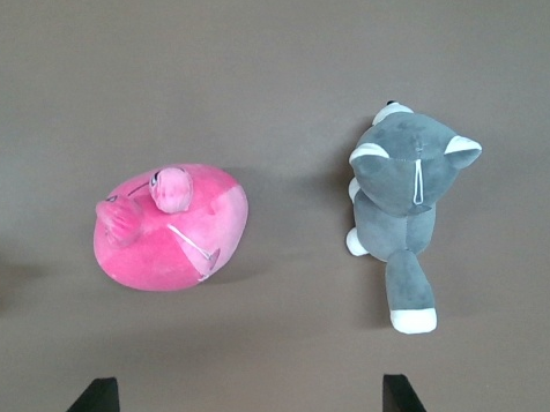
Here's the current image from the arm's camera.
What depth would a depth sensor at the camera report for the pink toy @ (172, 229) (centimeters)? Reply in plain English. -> The distance from the camera to the pink toy @ (172, 229) is 47 centimeters.
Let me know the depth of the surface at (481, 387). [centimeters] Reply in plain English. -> The surface at (481, 387) is at a depth of 62 centimeters.
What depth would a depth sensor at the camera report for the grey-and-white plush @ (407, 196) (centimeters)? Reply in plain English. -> The picture puts the grey-and-white plush @ (407, 196) at a depth of 48 centimeters.
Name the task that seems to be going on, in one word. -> Grasping
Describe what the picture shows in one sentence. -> Two plush toys, a round pink one on the left and a grey-and-white animal on the right, lie on a plain greyish-brown surface, with the dark tips of a gripper at the bottom edge.
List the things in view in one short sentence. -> A round pink plush toy, a grey-and-white plush animal with a tail, and two dark gripper tips are in view.
